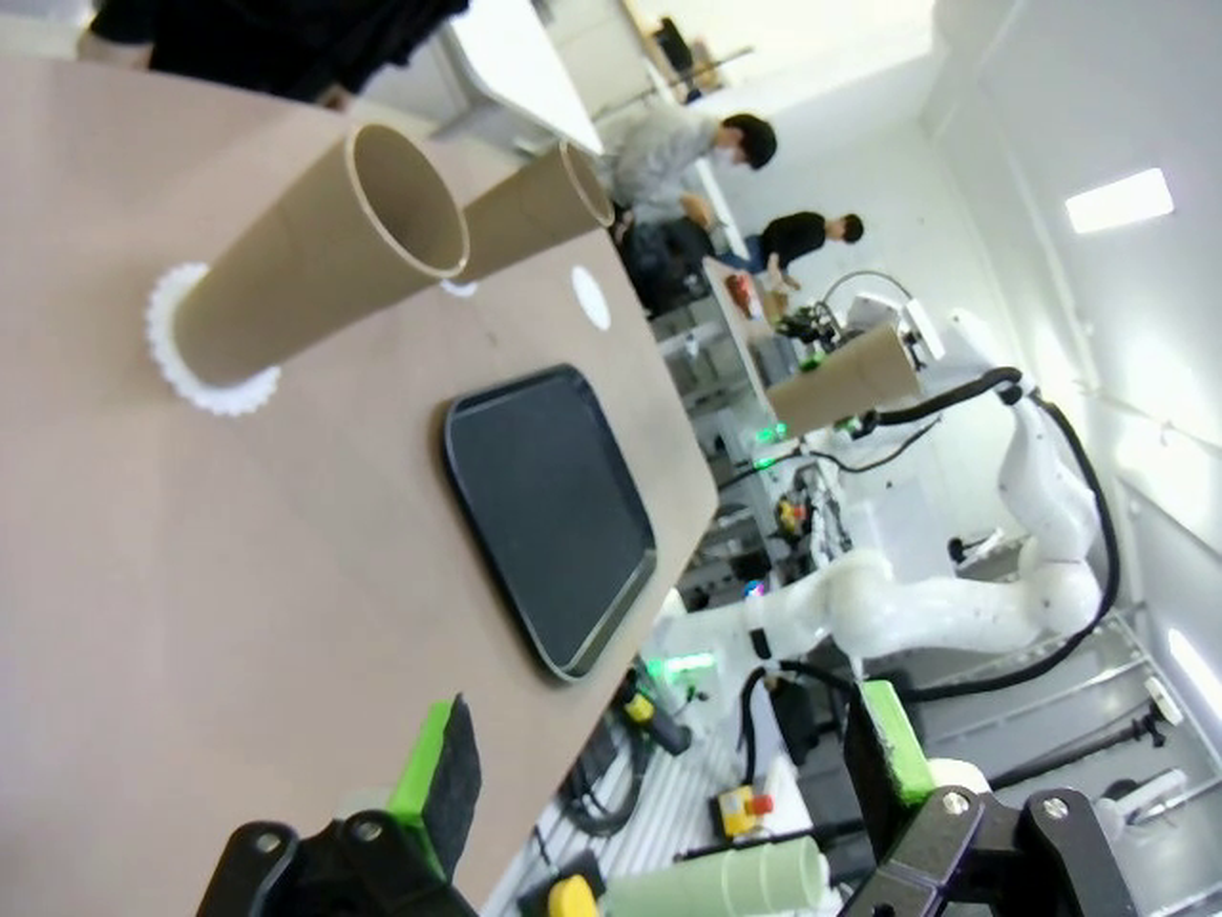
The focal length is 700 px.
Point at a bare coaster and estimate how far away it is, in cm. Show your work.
Location: (590, 297)
Opposite edges: (574, 265), (606, 329)
Apparent size = sqrt((606 - 574)^2 + (329 - 265)^2) = 72 px
True size ≈ 10.2 cm
Distance = focal length * true size / apparent size = 700 * 10.2 / 72 = 99.2 cm
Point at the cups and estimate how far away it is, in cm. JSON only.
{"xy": [316, 249], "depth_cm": 27.9}
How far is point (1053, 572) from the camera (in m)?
0.880
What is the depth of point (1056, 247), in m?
3.300
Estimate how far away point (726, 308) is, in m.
2.310
